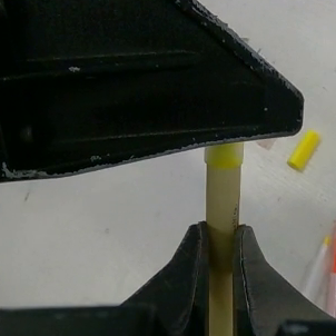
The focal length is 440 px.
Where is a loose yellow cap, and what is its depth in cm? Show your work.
Location: (303, 148)
Endpoints: (293, 169), (315, 131)
Size in pixels = sqrt((315 - 293)^2 + (169 - 131)^2) = 44 px
Actual size: about 3.4 cm
Distance from the camera = focal length * actual size / size in pixels = 440 * 3.4 / 44 = 34.0 cm
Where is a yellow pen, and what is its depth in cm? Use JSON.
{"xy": [224, 190], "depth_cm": 13.7}
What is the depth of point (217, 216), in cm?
13.8
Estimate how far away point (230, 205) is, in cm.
13.9
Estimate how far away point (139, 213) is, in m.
0.36
